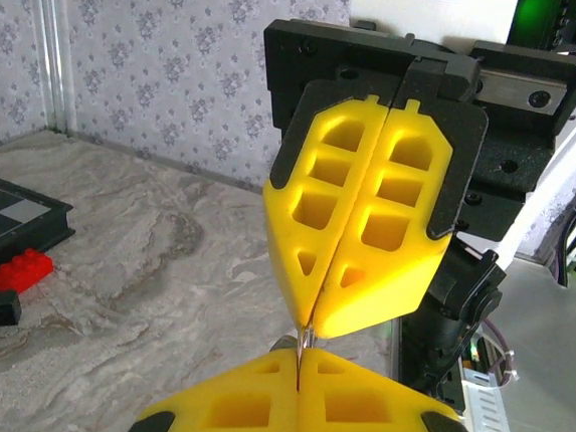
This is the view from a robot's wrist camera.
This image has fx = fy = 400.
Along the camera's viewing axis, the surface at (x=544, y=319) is 57.9 centimeters out.
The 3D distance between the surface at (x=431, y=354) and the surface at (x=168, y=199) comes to 45.9 centimeters.
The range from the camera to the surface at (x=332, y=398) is 7.0 centimeters.
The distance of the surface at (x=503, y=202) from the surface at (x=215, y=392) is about 12.2 centimeters.
